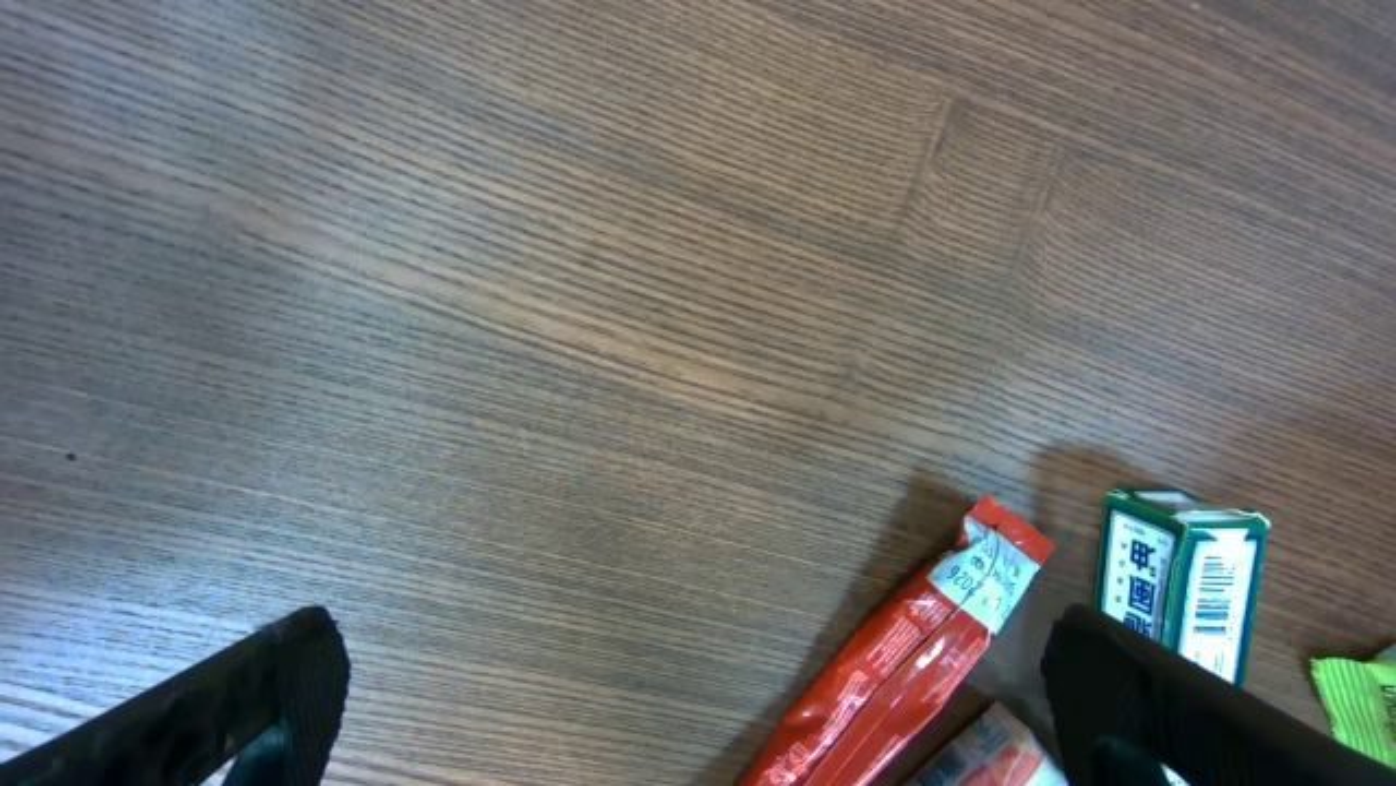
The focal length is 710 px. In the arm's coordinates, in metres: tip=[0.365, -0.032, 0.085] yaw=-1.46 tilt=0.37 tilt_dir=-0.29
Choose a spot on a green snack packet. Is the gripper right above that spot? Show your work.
Green snack packet: pixel (1355, 684)
Spot straight below the gripper: (644, 475)
Gap right in the picture: about 0.242 m
Gap up in the picture: about -0.079 m
Picture right, in the arm's axes = (cos(yaw), sin(yaw)) = (cos(-1.46), sin(-1.46)) = (0.111, -0.994)
Picture up, in the arm's axes = (-sin(yaw), cos(yaw)) = (0.994, 0.111)
Move = gap right * picture right + gap up * picture up = 0.242 * (0.111, -0.994) + (-0.079) * (0.994, 0.111) = (-0.052, -0.249) m
New position = tip + move = (0.365, -0.032) + (-0.052, -0.249) = (0.313, -0.281) m
Distance to move = sqrt((-0.052)^2 + (-0.249)^2) = 0.254 m
Lined up (within 0.02 m)? 0.254 >= 0.02, so no
